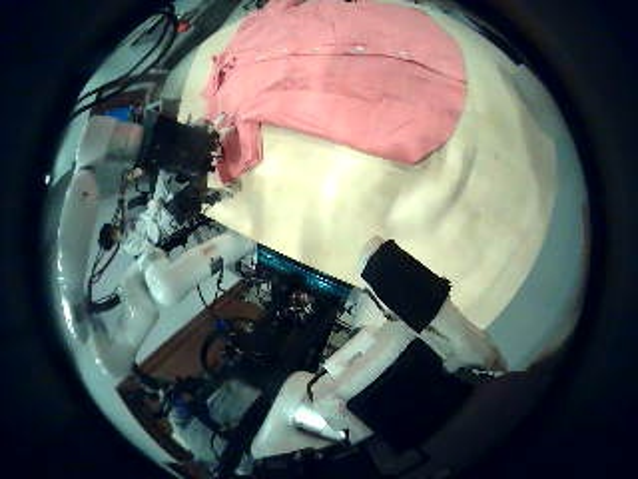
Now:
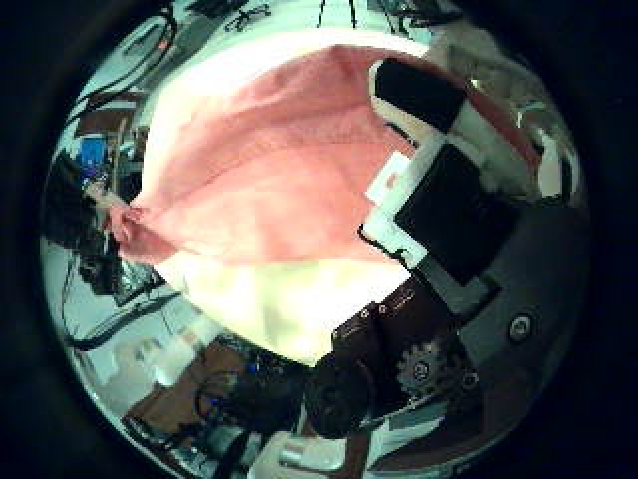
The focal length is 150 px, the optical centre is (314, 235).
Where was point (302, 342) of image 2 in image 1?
[342, 234]
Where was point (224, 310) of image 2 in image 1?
[254, 211]
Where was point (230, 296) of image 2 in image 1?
[265, 185]
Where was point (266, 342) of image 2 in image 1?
[297, 246]
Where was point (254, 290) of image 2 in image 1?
[295, 165]
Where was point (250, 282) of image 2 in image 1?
[292, 156]
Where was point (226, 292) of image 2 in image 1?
[261, 182]
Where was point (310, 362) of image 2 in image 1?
[347, 271]
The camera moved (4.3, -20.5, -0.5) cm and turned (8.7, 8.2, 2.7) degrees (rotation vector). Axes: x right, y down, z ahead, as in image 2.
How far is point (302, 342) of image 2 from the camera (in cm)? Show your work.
Same point in image 1: (342, 234)
Lens distortion: too large to triangulate
Estimated depth: about 30.0 cm
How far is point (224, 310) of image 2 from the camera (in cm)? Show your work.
Same point in image 1: (254, 211)
Lens distortion: too large to triangulate
Estimated depth: about 34.7 cm
